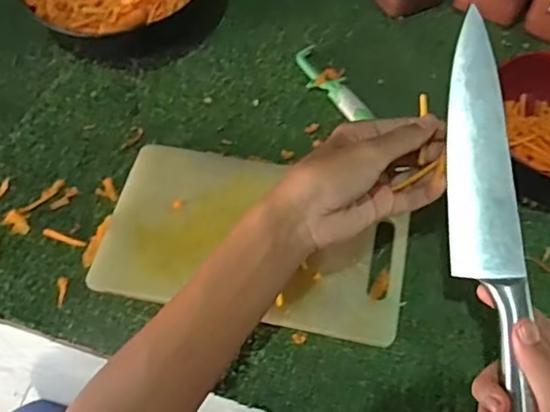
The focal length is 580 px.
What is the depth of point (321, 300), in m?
0.469
